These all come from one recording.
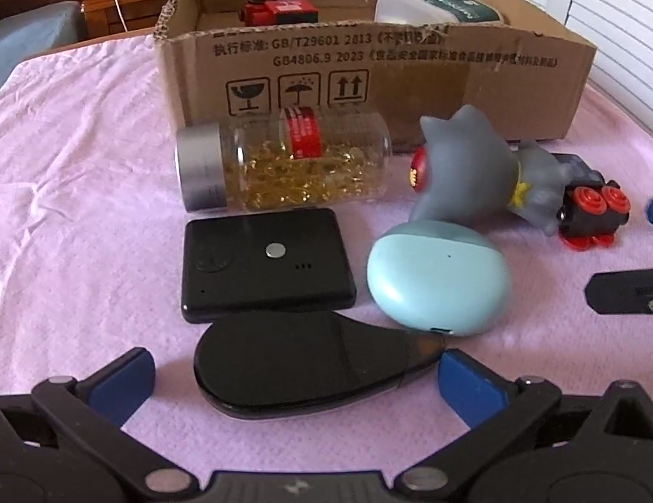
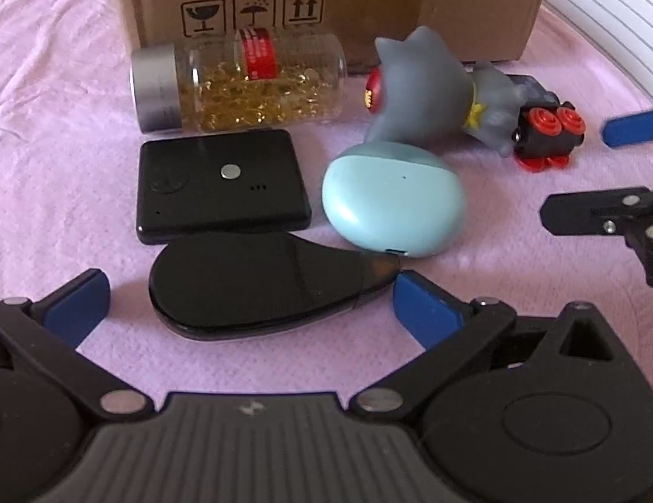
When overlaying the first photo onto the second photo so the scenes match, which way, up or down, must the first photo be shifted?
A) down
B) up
B
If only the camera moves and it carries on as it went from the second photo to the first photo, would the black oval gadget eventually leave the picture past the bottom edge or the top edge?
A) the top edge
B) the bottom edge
B
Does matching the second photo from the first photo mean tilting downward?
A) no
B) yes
B
